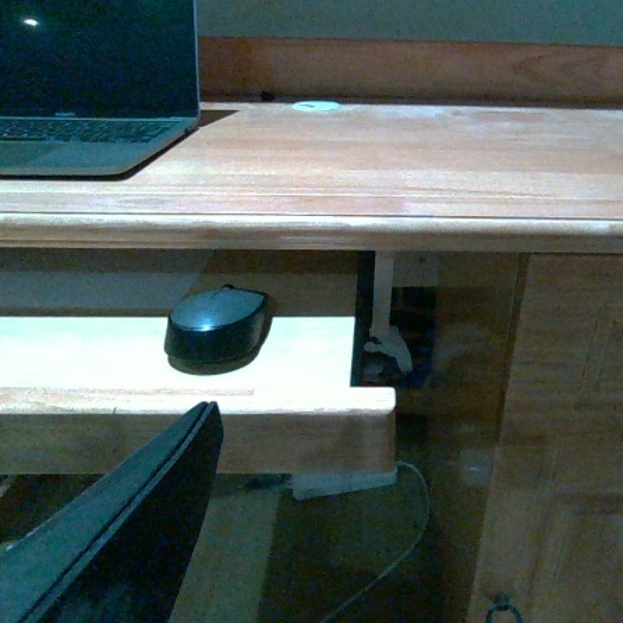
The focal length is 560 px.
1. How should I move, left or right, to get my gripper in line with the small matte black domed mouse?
Left.
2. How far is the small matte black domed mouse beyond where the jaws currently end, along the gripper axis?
Approx. 21.4 cm.
